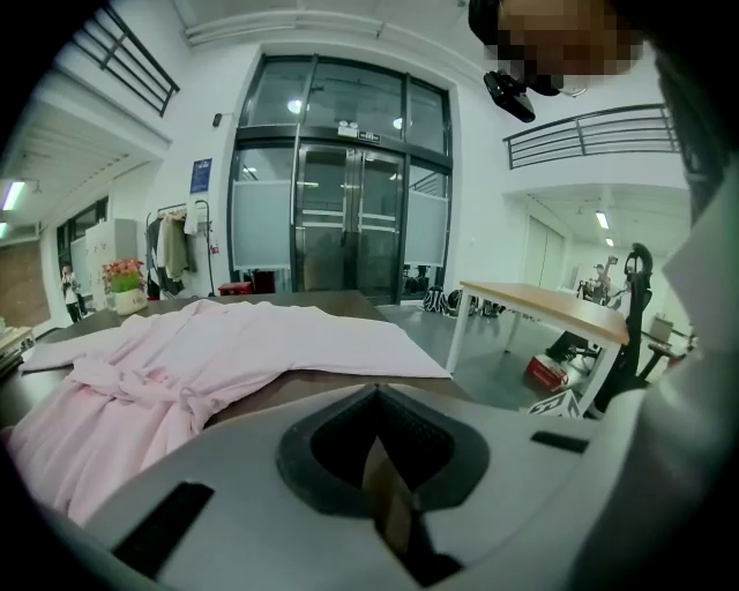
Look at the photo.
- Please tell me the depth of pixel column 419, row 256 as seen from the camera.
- 2.94 meters
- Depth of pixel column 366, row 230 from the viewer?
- 2.51 meters
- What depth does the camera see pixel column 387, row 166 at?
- 2.30 meters
